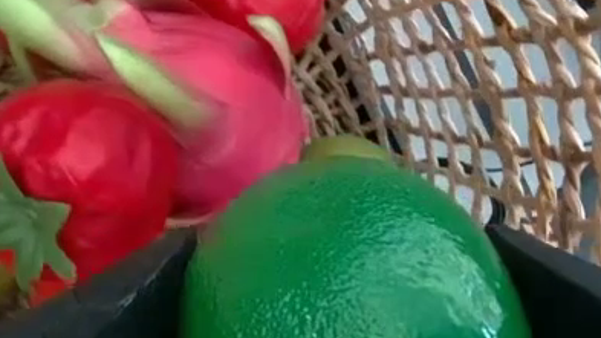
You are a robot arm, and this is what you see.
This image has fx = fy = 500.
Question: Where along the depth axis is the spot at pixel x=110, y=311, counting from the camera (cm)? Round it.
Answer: 7 centimetres

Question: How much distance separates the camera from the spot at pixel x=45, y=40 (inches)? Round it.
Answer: 7 inches

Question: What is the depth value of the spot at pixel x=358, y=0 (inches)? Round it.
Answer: 12 inches

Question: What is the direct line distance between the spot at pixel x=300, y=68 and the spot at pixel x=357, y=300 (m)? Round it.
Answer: 0.27 metres

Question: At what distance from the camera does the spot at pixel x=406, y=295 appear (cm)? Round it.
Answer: 7 centimetres

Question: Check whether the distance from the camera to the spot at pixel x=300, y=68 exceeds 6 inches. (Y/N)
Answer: Y

